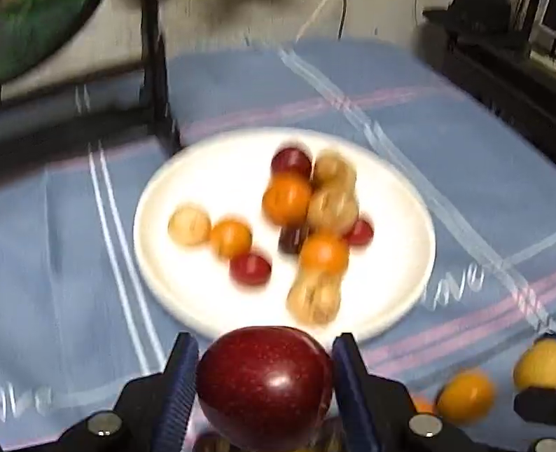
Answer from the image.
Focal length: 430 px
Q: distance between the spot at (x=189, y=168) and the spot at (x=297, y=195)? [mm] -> roughly 116 millimeters
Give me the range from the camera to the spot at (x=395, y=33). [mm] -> The depth is 1307 millimeters.
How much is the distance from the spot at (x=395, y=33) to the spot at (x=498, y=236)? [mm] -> I get 1134 millimeters.
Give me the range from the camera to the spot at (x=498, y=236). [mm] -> Around 398 millimeters.
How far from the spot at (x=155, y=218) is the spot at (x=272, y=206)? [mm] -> roughly 103 millimeters
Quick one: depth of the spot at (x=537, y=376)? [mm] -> Roughly 134 millimeters.
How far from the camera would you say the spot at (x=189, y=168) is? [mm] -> The spot at (x=189, y=168) sits about 413 millimeters away.
